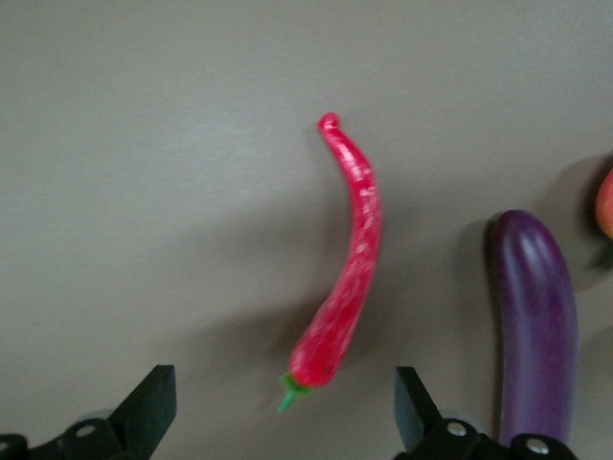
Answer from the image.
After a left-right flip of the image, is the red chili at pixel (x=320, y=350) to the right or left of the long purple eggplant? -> right
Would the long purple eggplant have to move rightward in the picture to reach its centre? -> no
